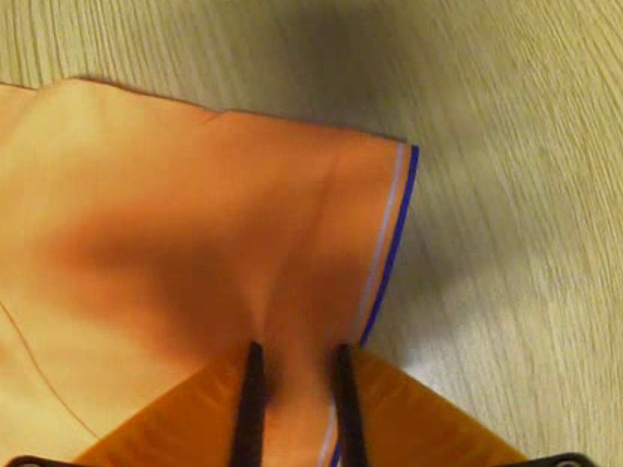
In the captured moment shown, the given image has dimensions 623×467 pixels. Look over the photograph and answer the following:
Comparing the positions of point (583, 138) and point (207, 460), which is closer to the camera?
point (207, 460)

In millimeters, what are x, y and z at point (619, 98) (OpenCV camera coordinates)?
(107, -47, 135)

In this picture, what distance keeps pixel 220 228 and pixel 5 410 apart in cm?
11.1

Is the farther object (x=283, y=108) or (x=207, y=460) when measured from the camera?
(x=283, y=108)

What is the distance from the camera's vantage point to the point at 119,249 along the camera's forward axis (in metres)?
0.137

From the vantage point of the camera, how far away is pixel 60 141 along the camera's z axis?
0.134 meters

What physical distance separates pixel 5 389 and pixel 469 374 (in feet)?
0.499

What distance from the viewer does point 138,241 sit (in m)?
0.137

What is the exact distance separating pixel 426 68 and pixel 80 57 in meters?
0.111

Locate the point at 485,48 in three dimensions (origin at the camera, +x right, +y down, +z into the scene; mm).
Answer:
(56, -64, 135)

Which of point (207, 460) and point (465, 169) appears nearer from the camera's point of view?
point (207, 460)

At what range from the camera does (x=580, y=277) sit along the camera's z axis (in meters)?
0.136

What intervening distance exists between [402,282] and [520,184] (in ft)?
0.159

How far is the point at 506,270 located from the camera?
5.36 inches

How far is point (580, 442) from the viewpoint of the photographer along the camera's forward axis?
13.8 cm

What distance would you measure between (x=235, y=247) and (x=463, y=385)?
84 millimetres

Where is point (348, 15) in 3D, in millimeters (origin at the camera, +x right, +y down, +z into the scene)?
(12, -76, 135)

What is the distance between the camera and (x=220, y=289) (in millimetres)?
139

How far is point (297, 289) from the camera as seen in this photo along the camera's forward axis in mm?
139

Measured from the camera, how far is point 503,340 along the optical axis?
0.450 feet

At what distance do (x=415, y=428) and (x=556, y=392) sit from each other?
0.225ft
